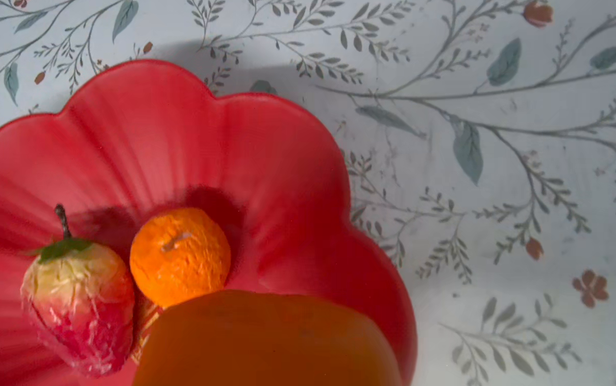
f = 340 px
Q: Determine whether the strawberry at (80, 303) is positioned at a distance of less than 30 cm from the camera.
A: Yes
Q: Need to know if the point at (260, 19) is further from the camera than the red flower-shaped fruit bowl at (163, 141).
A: Yes
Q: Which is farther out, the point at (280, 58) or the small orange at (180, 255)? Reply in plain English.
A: Between the small orange at (180, 255) and the point at (280, 58), the one that lies farther from the camera is the point at (280, 58).
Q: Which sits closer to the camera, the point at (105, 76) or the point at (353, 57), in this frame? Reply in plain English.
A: From the camera's viewpoint, the closer of the point at (105, 76) and the point at (353, 57) is the point at (105, 76).
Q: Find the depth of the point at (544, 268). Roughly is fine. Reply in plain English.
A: In camera coordinates, the point at (544, 268) has a depth of 20 cm.
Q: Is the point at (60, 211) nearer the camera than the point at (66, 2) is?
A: Yes
